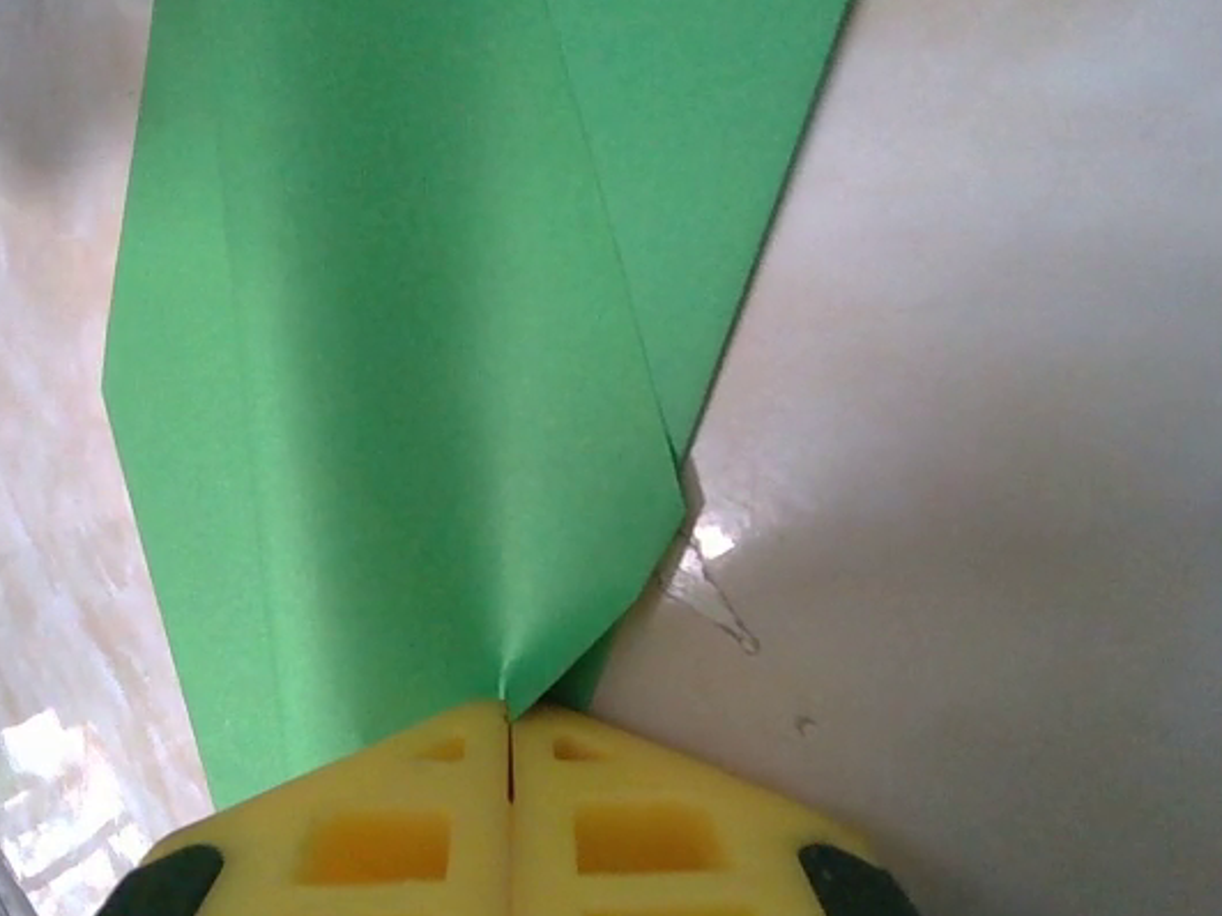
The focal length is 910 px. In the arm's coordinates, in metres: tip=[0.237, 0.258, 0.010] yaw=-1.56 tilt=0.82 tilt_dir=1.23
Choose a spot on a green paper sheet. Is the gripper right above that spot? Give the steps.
Green paper sheet: pixel (387, 387)
Spot straight below the gripper: (523, 741)
Offset right in the picture ≈ -0.013 m
Offset up in the picture ≈ 0.037 m
Picture right, in the arm's axes = (cos(yaw), sin(yaw)) = (cos(-1.56), sin(-1.56)) = (0.011, -1.000)
Picture up, in the arm's axes = (-sin(yaw), cos(yaw)) = (1.000, 0.011)
Move = offset right × picture right + offset up × picture up = -0.013 × (0.011, -1.000) + 0.037 × (1.000, 0.011) = (0.037, 0.013) m
New position = tip + move = (0.237, 0.258) + (0.037, 0.013) = (0.274, 0.271) m
Length of the move = √(0.037² + 0.013²) = 0.039 m
Lined up (within 0.02 m)? 0.039 ≥ 0.02, so no
